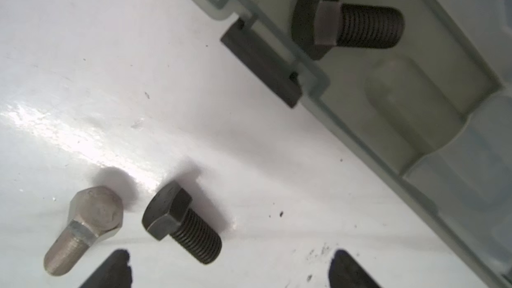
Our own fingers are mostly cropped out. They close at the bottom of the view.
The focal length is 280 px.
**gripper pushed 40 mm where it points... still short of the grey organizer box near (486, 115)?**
yes

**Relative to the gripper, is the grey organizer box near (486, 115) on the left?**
no

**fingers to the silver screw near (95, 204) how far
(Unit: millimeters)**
78 mm

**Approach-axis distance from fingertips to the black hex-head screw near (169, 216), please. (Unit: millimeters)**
29 mm

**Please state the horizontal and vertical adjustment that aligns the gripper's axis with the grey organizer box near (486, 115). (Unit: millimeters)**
123 mm to the right; 27 mm up

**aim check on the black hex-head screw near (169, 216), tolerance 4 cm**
yes

